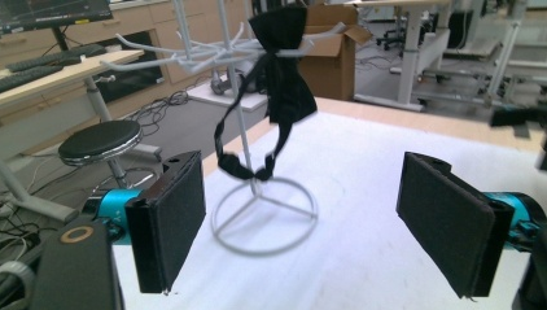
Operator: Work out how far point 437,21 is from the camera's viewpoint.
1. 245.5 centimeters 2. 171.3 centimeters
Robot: 1
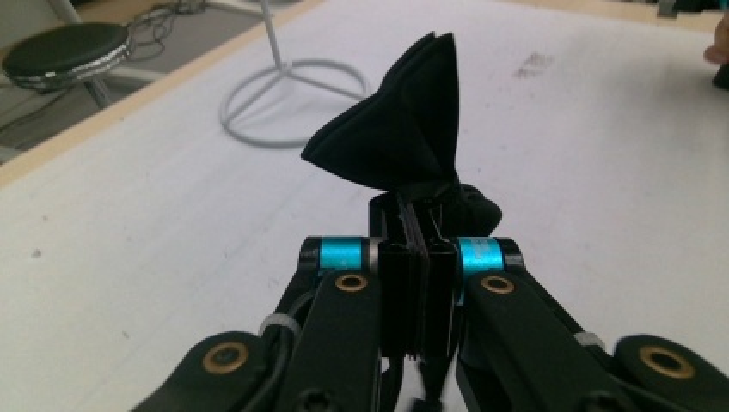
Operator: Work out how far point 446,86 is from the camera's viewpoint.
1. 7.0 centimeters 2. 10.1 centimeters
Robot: 2
